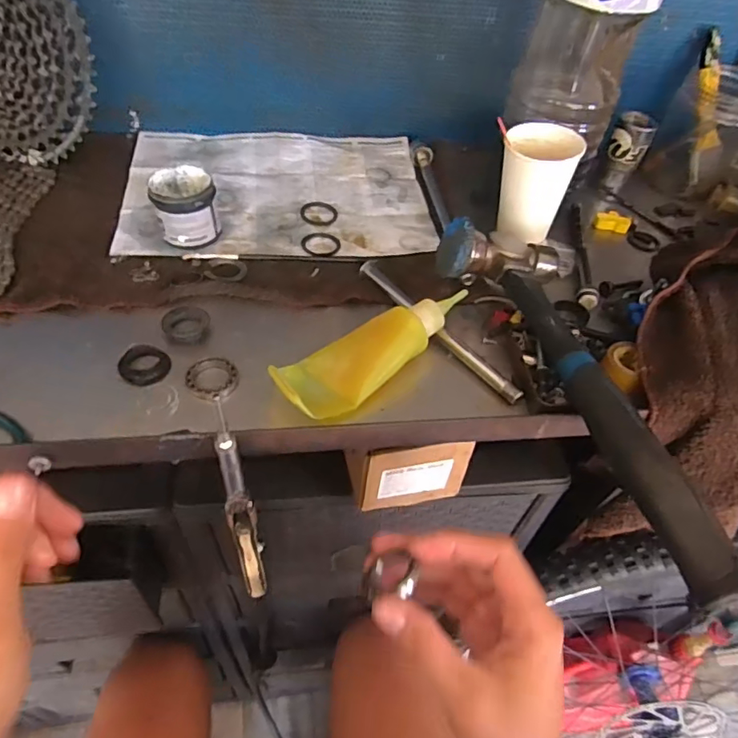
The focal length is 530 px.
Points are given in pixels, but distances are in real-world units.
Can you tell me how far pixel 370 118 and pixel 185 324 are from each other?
0.359m

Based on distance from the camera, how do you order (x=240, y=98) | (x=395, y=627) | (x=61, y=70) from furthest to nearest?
(x=240, y=98) > (x=61, y=70) > (x=395, y=627)

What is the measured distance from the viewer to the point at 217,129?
62.4cm

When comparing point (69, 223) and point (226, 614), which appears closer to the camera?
point (69, 223)

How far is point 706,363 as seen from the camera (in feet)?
1.266

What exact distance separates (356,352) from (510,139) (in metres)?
0.263

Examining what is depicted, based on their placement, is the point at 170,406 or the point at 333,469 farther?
the point at 333,469

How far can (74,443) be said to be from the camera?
0.336m

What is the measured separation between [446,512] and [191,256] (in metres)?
0.335

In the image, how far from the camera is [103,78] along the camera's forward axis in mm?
565

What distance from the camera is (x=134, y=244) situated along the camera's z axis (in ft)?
1.592

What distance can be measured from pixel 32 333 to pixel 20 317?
0.80 inches

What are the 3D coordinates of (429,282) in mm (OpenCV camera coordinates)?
(55, -76, 484)

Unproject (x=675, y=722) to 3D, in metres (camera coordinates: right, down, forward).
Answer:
(0.431, 0.497, 0.701)

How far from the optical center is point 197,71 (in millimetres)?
578

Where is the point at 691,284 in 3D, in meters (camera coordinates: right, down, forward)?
(0.269, -0.069, 0.445)

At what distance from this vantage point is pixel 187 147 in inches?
23.49

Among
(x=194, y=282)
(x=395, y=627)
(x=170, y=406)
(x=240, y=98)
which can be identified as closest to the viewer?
(x=395, y=627)

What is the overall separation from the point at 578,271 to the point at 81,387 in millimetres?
437

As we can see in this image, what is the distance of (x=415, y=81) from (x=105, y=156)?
336 millimetres

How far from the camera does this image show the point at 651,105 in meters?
0.644

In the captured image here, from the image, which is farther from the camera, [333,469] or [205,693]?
[205,693]

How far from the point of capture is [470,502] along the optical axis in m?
0.509
